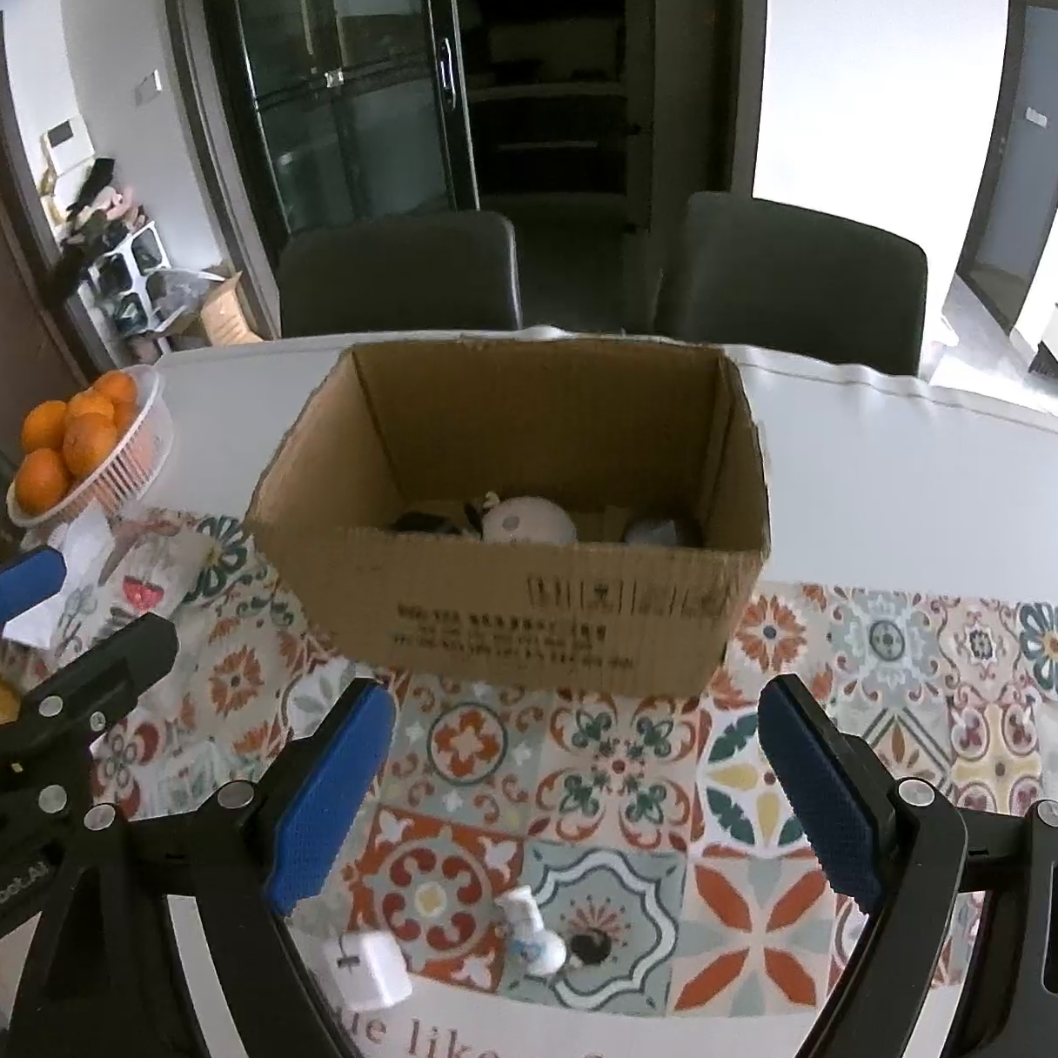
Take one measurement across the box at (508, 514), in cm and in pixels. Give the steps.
True size ≈ 20.2 cm
Edge pixels: (495, 684), (523, 341)
Apparent size = √((523 − 495)² + (684 − 341)²) = 344 px
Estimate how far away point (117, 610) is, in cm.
30.5
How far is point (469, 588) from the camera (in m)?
0.227
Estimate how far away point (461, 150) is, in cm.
113.2
